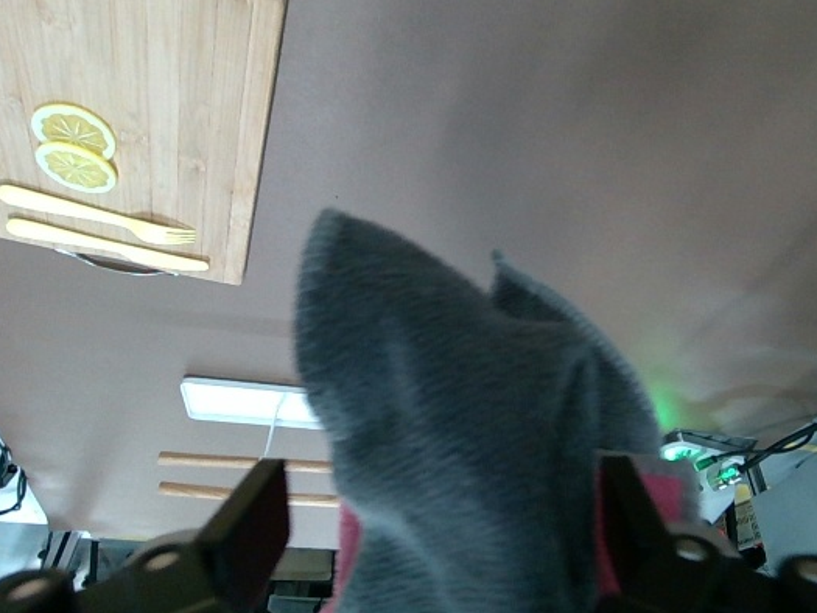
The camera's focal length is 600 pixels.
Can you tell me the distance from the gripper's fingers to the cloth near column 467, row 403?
1.2 inches
